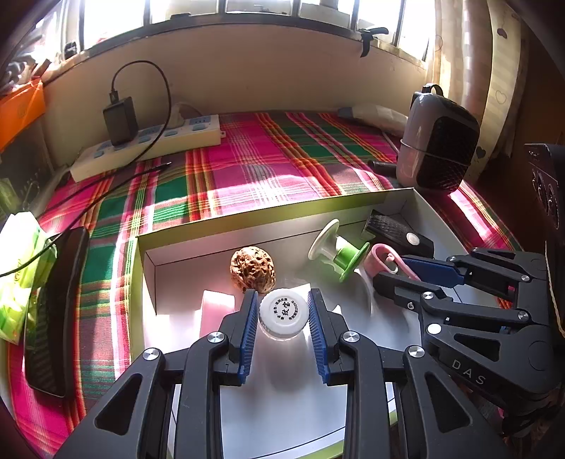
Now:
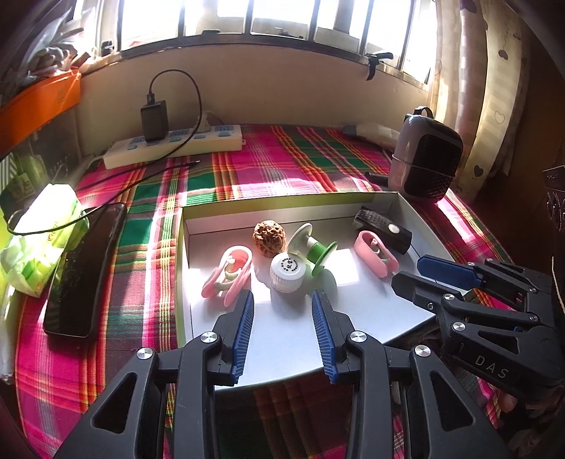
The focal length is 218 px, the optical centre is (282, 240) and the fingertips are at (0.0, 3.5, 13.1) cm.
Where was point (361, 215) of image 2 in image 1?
[372, 223]
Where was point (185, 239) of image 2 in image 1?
[147, 275]
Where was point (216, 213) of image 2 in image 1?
[183, 238]
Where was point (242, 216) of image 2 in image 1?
[217, 239]
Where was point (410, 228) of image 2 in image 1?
[429, 233]
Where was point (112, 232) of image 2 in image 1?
[74, 265]
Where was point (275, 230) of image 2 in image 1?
[256, 260]
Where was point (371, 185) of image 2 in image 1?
[377, 177]
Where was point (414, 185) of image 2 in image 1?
[427, 176]
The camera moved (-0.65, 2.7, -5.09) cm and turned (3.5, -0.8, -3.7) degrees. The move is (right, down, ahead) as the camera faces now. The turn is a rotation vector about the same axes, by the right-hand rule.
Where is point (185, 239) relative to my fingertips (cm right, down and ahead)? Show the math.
Match in image 1: (147, 275)
Lens distortion: too large to triangulate
Depth ~ 17.3 cm
Right of the camera ~ -8.3 cm
Down from the camera ~ 0.0 cm
Offset = (right, down, depth) - fingertips = (-8.3, 0.0, 17.3) - (0.0, 3.5, 13.1) = (-8.3, -3.5, 4.2) cm
Is that point where the fingertips would close? no
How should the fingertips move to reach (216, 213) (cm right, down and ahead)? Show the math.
Match in image 1: (183, 238)
Lens distortion: small
With the camera's turn undone = (183, 238) rotated by (-3.5, 0.8, 3.7) degrees = (187, 245)
Shift in y = 245 - 213 = 32 px
Pixels from centre = 245 - 240 = 5 px
Depth = (focal length * move down - pixels from centre * move ahead) / shift = (218 * 2.7 - 5 * (-5.09)) / 32 = (588.6 - (-25.45)) / 32 = 614.05 / 32 = 19.2 cm
Right of the camera ~ -6.0 cm
Down from the camera ~ -2.4 cm
Offset = (right, down, depth) - fingertips = (-6.0, -2.4, 19.2) - (0.0, 3.5, 13.1) = (-6.0, -5.9, 6.1) cm
Is that point where the fingertips would close? no
